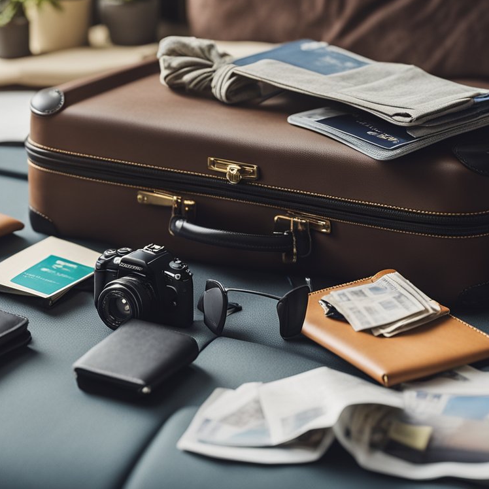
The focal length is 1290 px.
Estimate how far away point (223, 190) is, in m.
1.25
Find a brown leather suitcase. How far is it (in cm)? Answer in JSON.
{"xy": [289, 188], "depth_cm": 121.4}
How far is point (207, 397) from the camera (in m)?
1.06
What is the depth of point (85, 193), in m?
1.32
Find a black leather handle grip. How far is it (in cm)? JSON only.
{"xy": [232, 236], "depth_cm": 121.2}
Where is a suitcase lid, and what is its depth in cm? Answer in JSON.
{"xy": [293, 149], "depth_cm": 120.2}
